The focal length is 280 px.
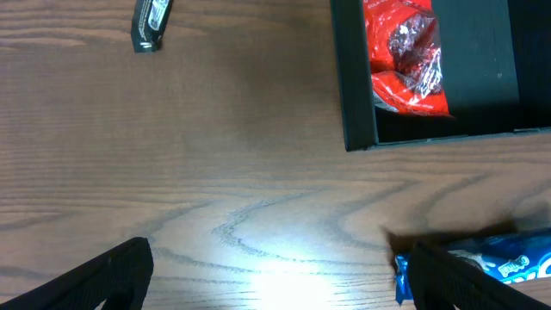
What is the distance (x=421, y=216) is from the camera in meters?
0.299

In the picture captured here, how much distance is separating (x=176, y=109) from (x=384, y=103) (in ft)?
0.688

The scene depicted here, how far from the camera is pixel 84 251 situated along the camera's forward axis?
11.48 inches

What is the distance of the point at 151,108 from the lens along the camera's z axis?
0.298 m

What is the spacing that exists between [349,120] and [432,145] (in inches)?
3.97

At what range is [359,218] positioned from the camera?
0.298 meters

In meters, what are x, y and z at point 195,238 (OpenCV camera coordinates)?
(-0.087, 0.087, 0.294)

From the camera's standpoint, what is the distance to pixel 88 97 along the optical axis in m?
0.297

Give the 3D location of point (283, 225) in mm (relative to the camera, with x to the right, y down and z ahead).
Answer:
(6, 73, 296)

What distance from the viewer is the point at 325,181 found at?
0.298 metres

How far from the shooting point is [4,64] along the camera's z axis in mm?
296

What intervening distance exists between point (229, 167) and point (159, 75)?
124 mm

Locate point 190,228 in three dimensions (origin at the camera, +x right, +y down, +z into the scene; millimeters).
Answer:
(-92, 77, 294)

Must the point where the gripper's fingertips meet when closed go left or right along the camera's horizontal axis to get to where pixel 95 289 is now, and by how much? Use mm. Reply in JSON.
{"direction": "left", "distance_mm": 45}

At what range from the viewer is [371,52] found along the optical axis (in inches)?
10.20

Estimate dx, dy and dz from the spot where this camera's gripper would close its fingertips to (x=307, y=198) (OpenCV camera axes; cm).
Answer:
(3.3, 1.2, 20.2)

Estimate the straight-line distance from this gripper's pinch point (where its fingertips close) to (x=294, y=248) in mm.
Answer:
211

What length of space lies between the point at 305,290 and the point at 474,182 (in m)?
0.218

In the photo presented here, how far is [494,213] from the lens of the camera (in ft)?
0.986

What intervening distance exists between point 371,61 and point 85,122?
299 millimetres

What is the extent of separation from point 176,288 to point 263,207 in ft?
0.412

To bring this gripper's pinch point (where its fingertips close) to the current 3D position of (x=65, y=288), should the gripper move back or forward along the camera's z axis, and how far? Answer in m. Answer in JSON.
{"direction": "back", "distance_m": 0.034}
